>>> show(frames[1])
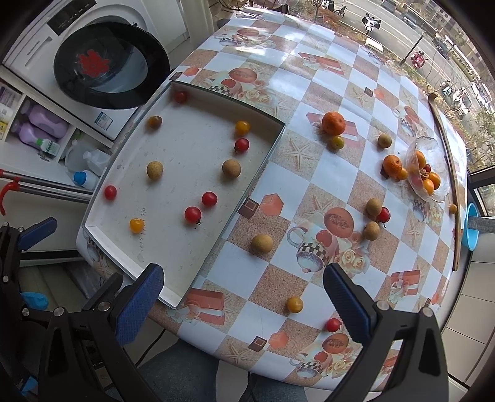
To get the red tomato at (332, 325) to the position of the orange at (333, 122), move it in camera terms 1 millimeter right, 301 millimeters up and 15 millimeters forward.
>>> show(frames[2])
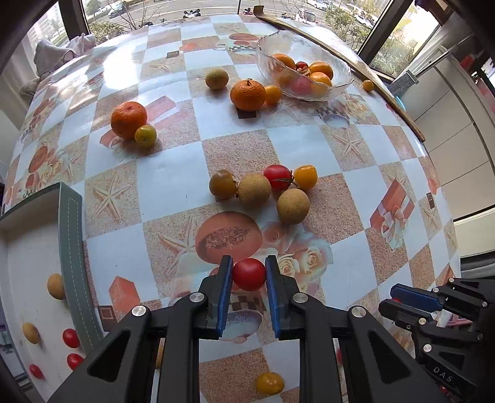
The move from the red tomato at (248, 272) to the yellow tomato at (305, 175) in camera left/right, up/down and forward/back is 48 millimeters right, 67 millimeters up and 43 millimeters forward.
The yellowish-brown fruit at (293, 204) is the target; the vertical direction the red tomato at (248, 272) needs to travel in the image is up.
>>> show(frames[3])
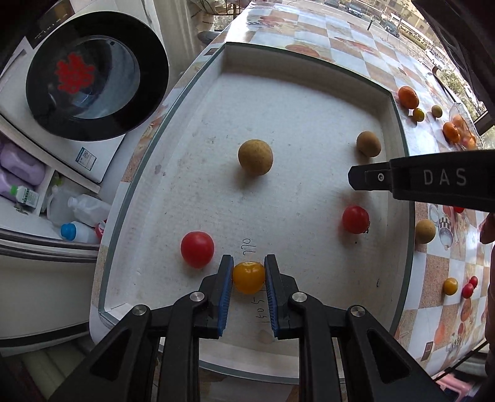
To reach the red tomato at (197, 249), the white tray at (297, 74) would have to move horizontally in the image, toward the left.
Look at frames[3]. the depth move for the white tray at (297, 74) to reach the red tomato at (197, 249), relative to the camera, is closer
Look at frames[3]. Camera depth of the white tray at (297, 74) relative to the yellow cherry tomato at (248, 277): farther.
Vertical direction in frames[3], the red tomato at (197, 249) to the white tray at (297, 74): up.
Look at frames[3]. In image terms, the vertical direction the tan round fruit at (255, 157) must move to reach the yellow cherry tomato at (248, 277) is down.
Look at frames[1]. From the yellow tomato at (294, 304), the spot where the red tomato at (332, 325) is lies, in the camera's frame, 64 millimeters right, 42 millimeters down and 7 millimeters back.
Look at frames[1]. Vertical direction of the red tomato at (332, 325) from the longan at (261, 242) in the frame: down
